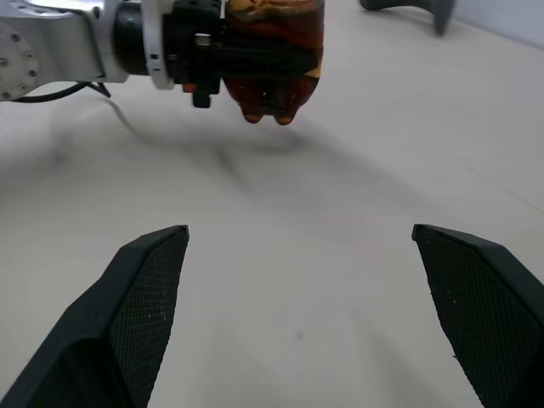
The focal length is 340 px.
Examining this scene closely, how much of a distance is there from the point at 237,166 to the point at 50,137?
0.183 meters

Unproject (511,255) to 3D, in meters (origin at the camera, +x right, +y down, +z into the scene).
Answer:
(0.053, 0.011, 0.074)

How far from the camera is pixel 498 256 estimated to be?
0.239ft

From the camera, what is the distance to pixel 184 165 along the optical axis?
0.969 ft

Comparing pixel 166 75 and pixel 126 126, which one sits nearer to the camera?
pixel 166 75

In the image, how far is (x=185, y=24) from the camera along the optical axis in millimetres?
232

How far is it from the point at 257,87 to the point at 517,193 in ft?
0.819

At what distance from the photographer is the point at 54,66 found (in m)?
0.247

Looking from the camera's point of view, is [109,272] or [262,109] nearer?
[109,272]

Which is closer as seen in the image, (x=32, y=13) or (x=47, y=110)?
(x=32, y=13)

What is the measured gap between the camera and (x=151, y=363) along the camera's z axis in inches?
2.85

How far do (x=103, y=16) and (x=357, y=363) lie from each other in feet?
0.910

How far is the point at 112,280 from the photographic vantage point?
0.066 m

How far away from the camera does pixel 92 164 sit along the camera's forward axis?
291 millimetres

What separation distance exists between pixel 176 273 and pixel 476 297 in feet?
0.244

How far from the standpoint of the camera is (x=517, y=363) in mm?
62

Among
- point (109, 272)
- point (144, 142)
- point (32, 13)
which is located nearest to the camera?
point (109, 272)

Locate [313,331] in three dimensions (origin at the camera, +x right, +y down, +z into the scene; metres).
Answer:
(0.024, 0.071, 0.188)

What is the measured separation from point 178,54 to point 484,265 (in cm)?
23.7

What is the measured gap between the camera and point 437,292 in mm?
90

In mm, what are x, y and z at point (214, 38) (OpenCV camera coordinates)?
(-39, -117, 236)

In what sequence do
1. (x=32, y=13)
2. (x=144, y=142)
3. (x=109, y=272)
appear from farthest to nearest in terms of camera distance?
(x=144, y=142) → (x=32, y=13) → (x=109, y=272)

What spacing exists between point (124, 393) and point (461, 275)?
77mm
